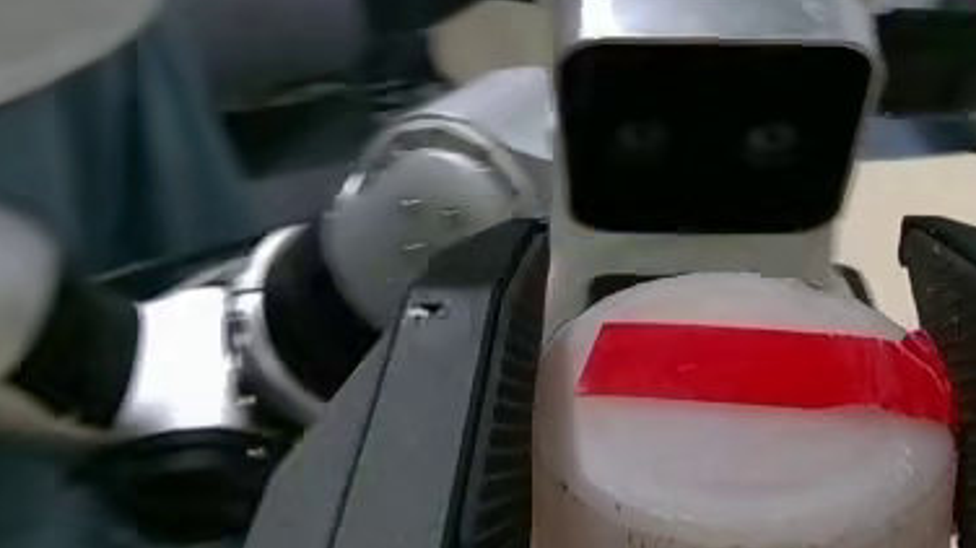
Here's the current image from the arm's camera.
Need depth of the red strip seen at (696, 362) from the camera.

3.5 inches

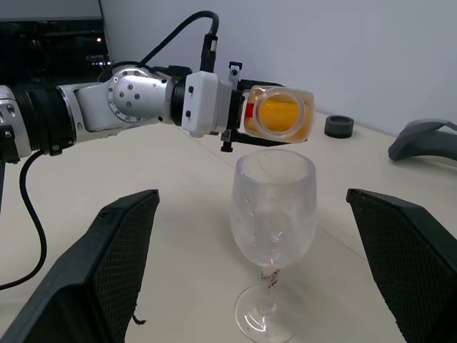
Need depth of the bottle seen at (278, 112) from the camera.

9.1 inches

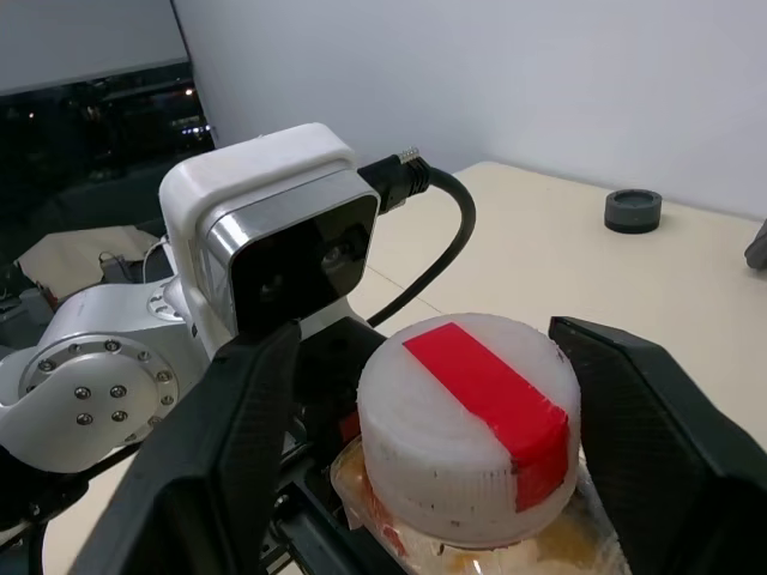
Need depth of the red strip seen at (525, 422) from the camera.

3.1 inches

